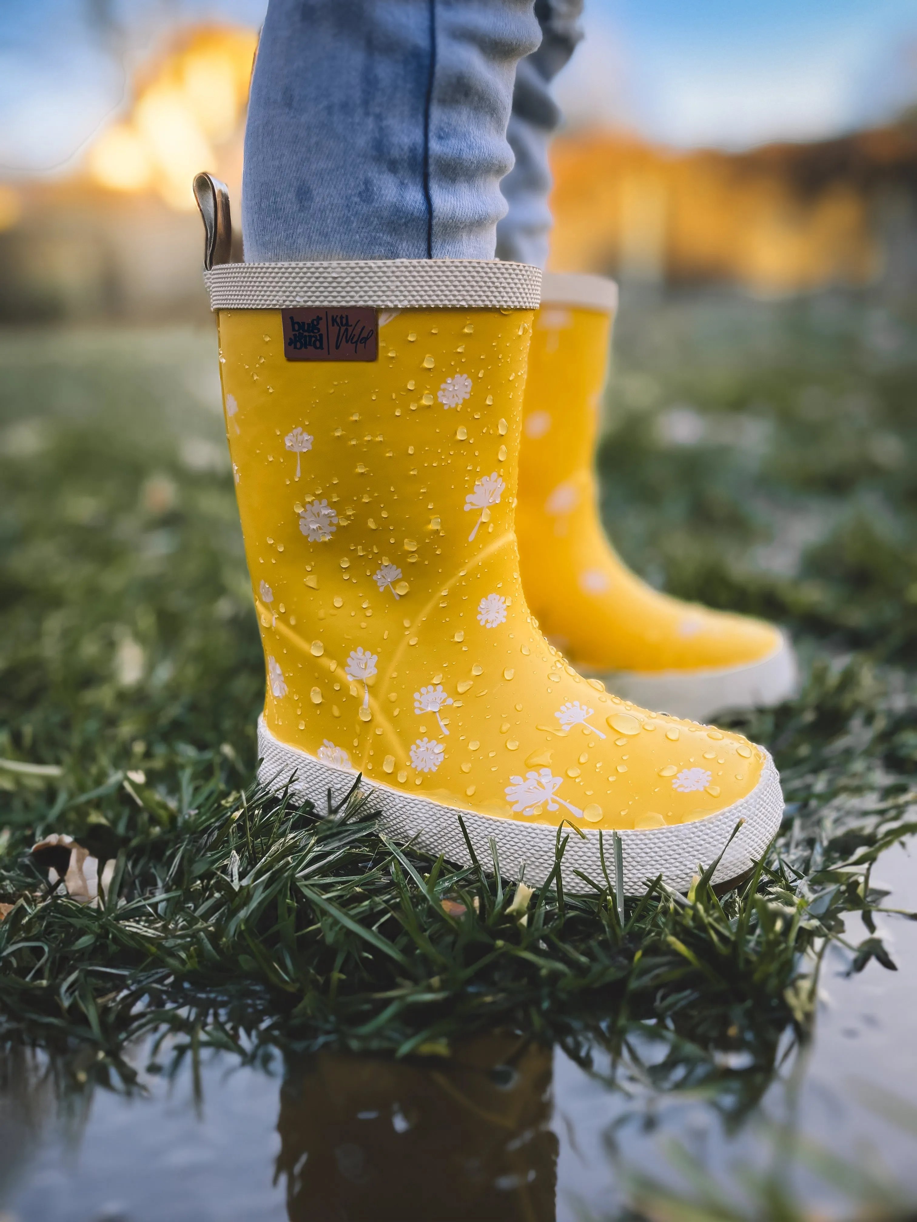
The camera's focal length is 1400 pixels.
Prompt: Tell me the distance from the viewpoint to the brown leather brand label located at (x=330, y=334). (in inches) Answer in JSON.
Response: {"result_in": 17.0}

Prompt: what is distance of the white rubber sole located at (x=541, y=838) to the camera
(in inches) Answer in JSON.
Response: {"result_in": 17.8}

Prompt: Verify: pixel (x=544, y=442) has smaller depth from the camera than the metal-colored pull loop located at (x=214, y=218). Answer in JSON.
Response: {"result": false}

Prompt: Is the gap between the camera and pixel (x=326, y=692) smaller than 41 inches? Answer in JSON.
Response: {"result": true}

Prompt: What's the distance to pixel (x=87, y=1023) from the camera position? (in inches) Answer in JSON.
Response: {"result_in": 16.3}

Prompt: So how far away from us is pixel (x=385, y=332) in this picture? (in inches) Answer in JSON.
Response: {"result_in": 16.9}

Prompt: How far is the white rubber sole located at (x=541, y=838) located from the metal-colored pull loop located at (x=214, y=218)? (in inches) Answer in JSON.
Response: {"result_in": 8.9}

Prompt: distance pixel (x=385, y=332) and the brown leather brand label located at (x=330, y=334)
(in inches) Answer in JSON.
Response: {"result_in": 0.7}

